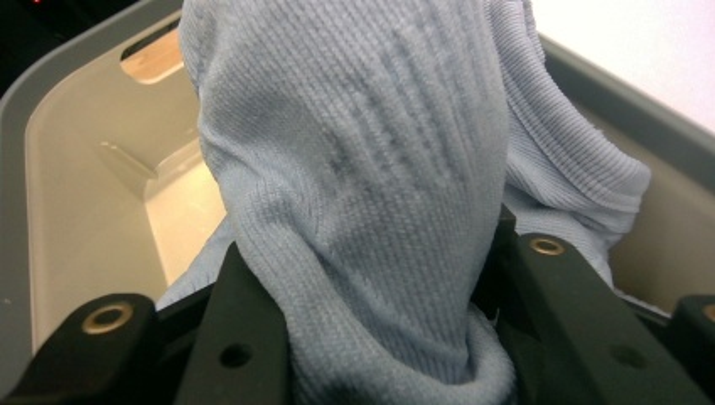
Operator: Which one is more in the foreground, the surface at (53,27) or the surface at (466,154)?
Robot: The surface at (466,154).
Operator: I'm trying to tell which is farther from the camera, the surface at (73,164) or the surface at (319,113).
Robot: The surface at (73,164).
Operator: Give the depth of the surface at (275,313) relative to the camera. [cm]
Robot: 6.3 cm.
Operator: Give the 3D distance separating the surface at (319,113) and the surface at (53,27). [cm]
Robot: 137.4 cm.
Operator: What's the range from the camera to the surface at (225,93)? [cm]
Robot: 7.1 cm.
